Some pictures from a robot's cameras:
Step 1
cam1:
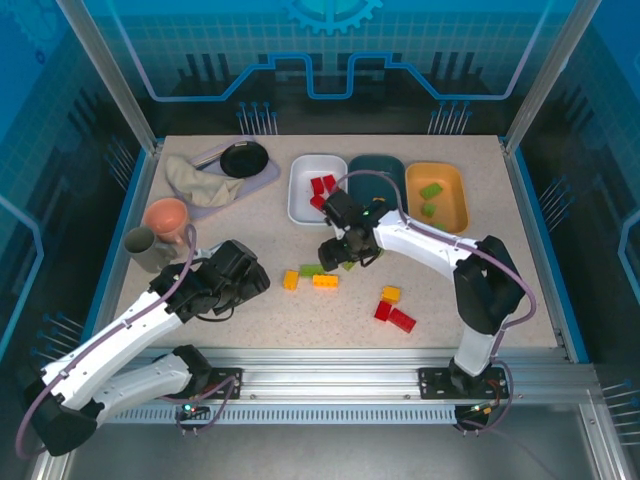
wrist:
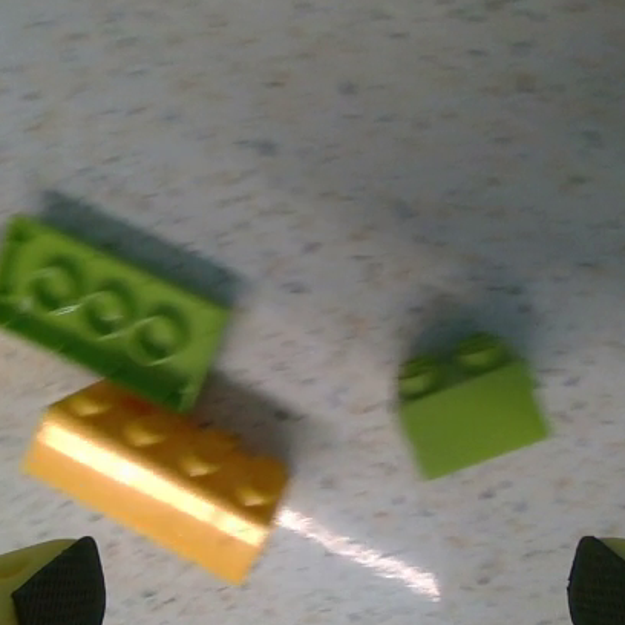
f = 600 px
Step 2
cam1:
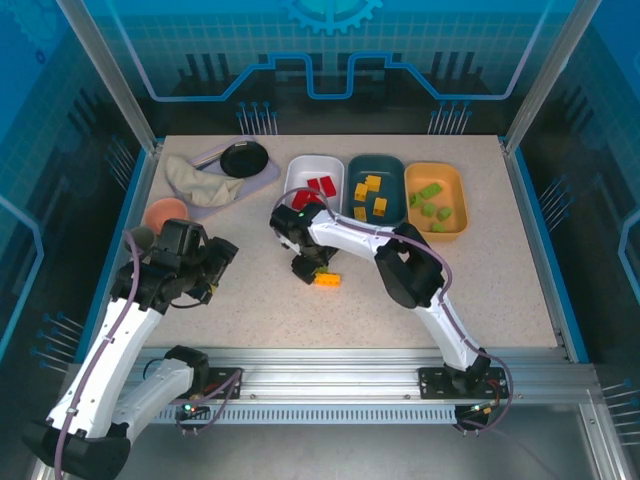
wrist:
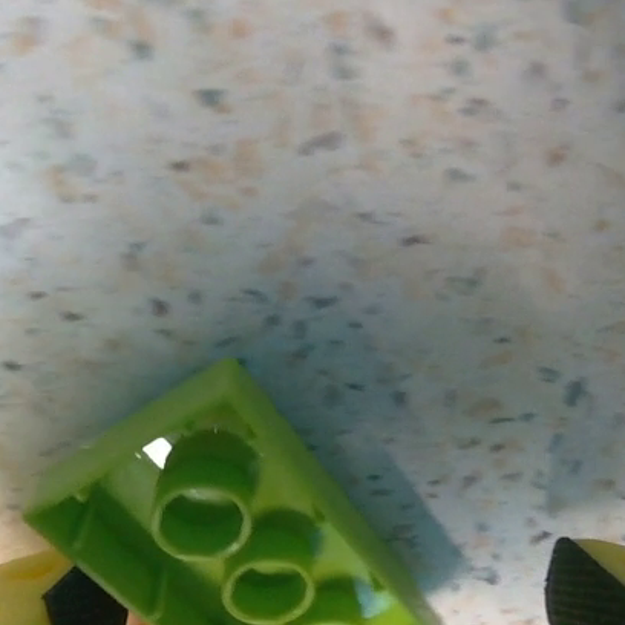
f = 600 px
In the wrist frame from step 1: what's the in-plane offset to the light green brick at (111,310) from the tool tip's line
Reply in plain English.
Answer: Aligning the claw with the light green brick at (111,310) in the tool frame takes 0.060 m to the left and 0.009 m up.
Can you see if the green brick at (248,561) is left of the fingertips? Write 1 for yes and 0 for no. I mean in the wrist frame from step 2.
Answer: 1
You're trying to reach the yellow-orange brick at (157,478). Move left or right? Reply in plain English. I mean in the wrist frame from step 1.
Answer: Aligning the TCP with the yellow-orange brick at (157,478) requires a shift to the left.
